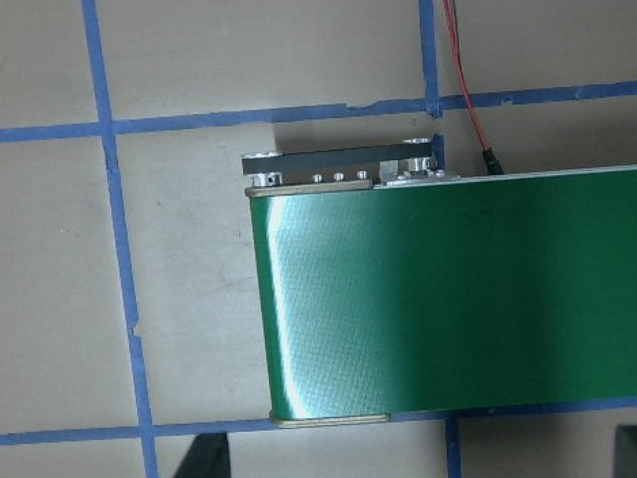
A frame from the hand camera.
Prompt: The spot at (254,48) is how far from the camera? Measure in centimeters. No need to be exact. Reply in plain English.
Response: About 45 centimetres from the camera.

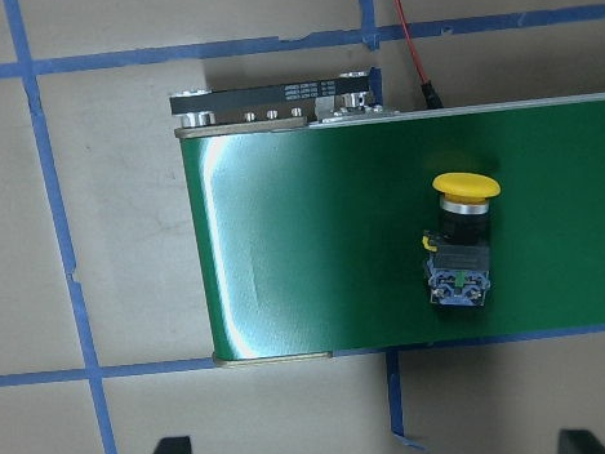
Prompt: The spot at (167,357) is how far from the camera? Measure in centimeters. No need to be exact. Reply in plain English.
Response: About 48 centimetres from the camera.

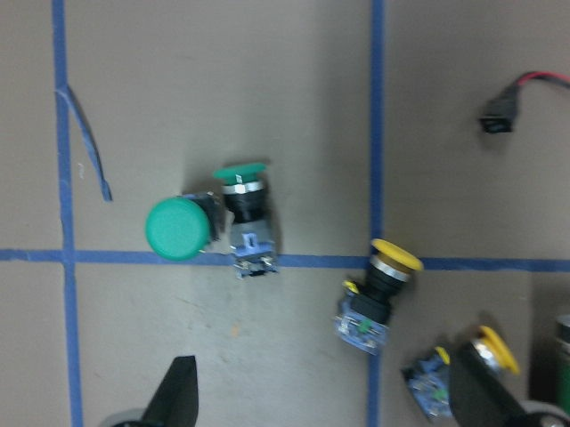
Prompt: The spot at (242,119) is how far from the camera? Measure in centimeters. No need to be exact. Reply in plain English.
Response: About 31 centimetres from the camera.

